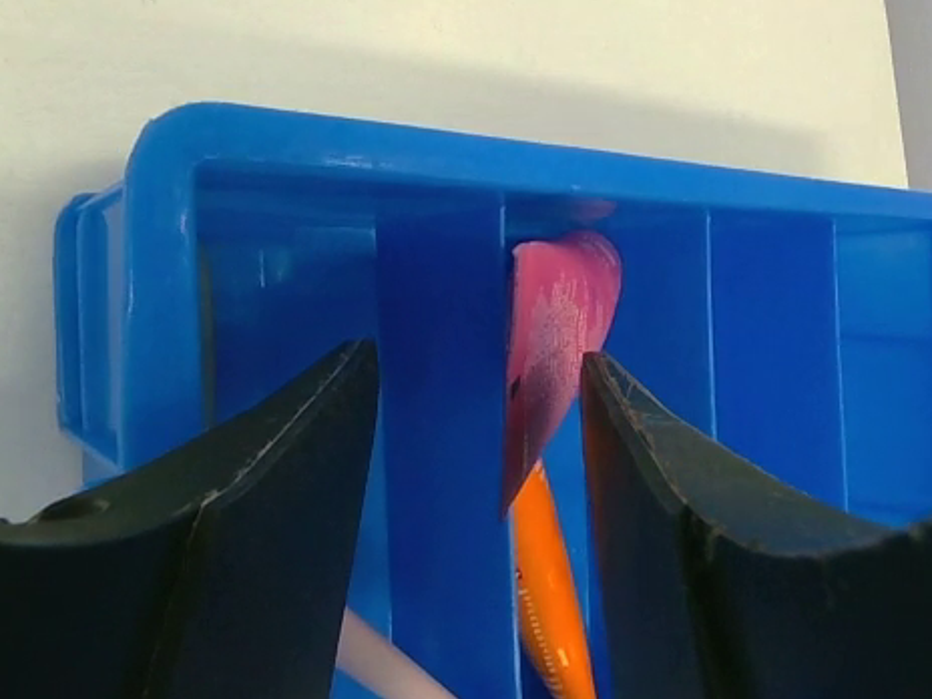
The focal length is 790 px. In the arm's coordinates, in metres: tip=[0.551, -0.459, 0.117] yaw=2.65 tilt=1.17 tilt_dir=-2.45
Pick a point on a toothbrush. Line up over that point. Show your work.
Toothbrush: pixel (370, 657)
Where the gripper would land: (475, 364)
Offset right in the picture ≈ 0.010 m (measured in the arm's xy plane; from this camera angle, the point appears left of the landing spot)
Offset up in the picture ≈ -0.067 m
Picture right, in the arm's axes = (cos(yaw), sin(yaw)) = (cos(2.65), sin(2.65)) = (-0.882, 0.472)
Picture up, in the arm's axes = (-sin(yaw), cos(yaw)) = (-0.472, -0.882)
Move = offset right * picture right + offset up * picture up = 0.010 * (-0.882, 0.472) + (-0.067) * (-0.472, -0.882) = (0.023, 0.064) m
Goal = tip + move = (0.551, -0.459) + (0.023, 0.064) = (0.574, -0.395) m
Length of the move = sqrt(0.023^2 + 0.064^2) = 0.068 m
Lined up before the move (within 0.02 m)? 0.068 >= 0.02, so no
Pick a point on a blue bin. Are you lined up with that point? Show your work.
Blue bin: pixel (802, 316)
Where the gripper would land: (475, 364)
Offset right in the picture ≈ 0.195 m
Offset up in the picture ≈ 0.024 m
Picture right, in the arm's axes = (cos(yaw), sin(yaw)) = (cos(2.65), sin(2.65)) = (-0.882, 0.472)
Picture up, in the arm's axes = (-sin(yaw), cos(yaw)) = (-0.472, -0.882)
Move = offset right * picture right + offset up * picture up = 0.195 * (-0.882, 0.472) + 0.024 * (-0.472, -0.882) = (-0.183, 0.071) m
Goal = tip + move = (0.551, -0.459) + (-0.183, 0.071) = (0.368, -0.388) m
Length of the move = sqrt((-0.183)^2 + 0.071^2) = 0.196 m
Lined up (within 0.02 m)? 0.196 >= 0.02, so no
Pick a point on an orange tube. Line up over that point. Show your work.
Orange tube: pixel (553, 631)
Where the gripper would land: (475, 364)
Offset right in the picture ≈ 0.078 m
Offset up in the picture ≈ -0.076 m
Picture right, in the arm's axes = (cos(yaw), sin(yaw)) = (cos(2.65), sin(2.65)) = (-0.882, 0.472)
Picture up, in the arm's axes = (-sin(yaw), cos(yaw)) = (-0.472, -0.882)
Move = offset right * picture right + offset up * picture up = 0.078 * (-0.882, 0.472) + (-0.076) * (-0.472, -0.882) = (-0.033, 0.104) m
Goal = tip + move = (0.551, -0.459) + (-0.033, 0.104) = (0.518, -0.355) m
Length of the move = sqrt((-0.033)^2 + 0.104^2) = 0.109 m
Lined up before the move (within 0.02 m)? 0.109 >= 0.02, so no
